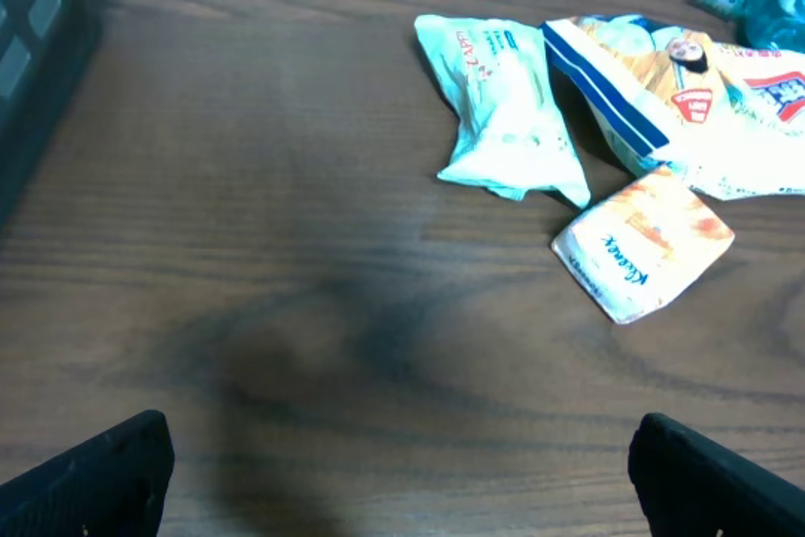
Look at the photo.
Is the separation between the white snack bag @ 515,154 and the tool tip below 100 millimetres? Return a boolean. false
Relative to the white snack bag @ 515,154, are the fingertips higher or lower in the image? lower
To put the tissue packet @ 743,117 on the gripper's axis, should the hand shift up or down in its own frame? up
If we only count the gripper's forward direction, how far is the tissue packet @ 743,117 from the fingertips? 20.3 centimetres
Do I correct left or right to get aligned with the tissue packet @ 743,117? right
